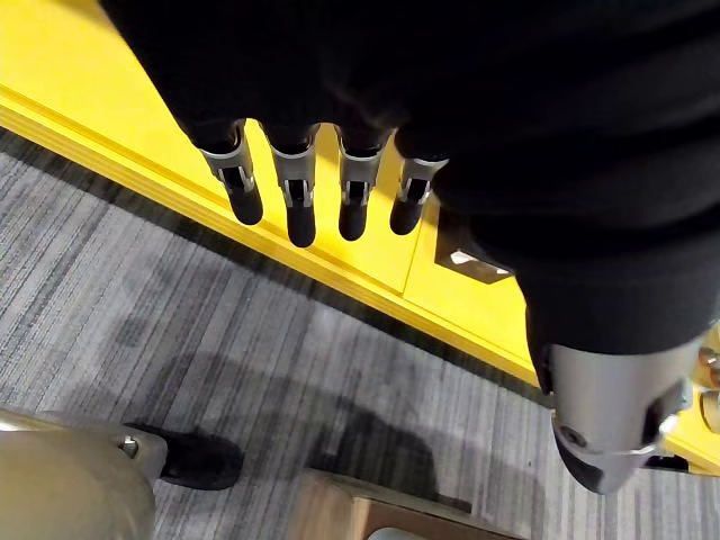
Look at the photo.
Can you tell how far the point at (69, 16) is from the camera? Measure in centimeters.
roughly 34.0cm
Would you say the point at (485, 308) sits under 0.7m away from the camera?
yep
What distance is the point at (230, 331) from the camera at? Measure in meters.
roughly 0.545m
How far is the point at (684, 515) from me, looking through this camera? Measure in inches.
roughly 35.1in
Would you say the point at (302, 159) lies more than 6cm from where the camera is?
yep
